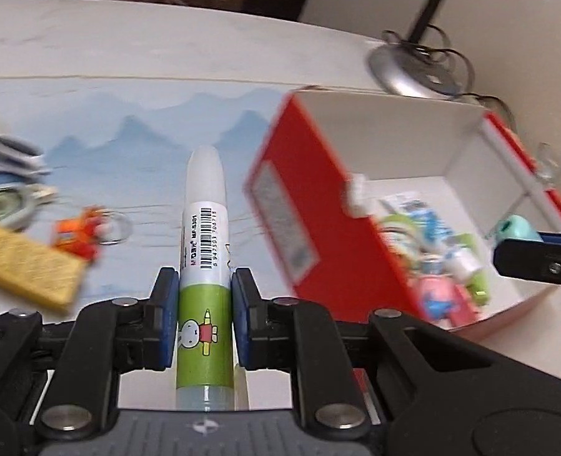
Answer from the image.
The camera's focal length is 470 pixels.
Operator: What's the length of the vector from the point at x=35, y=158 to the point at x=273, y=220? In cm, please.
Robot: 20 cm
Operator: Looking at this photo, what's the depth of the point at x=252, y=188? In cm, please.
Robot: 42 cm
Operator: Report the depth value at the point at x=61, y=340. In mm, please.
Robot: 90 mm
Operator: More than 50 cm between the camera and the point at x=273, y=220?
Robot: no
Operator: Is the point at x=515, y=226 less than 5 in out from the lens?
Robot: no
